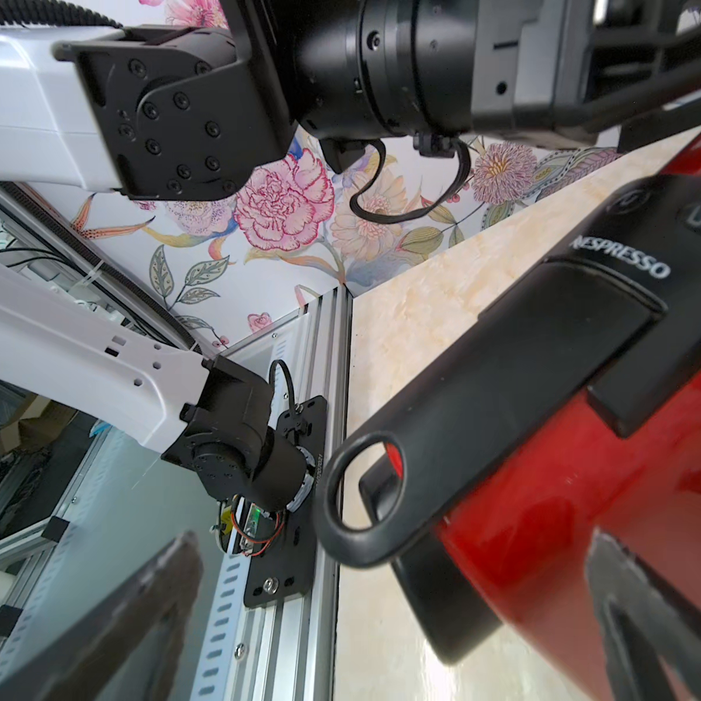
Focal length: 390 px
Operator: How far must you still advance to be level with the black top lever at x=542, y=364? [inches] No need to be exact. Format: JSON
Robot: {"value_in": 1}
Operator: up or down in the cam view to aim at the black top lever at x=542, y=364
Format: JSON
Robot: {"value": "up"}
Operator: Is the black top lever at x=542, y=364 positioned to the left or right of the gripper in this frame? Format: JSON
Robot: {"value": "right"}
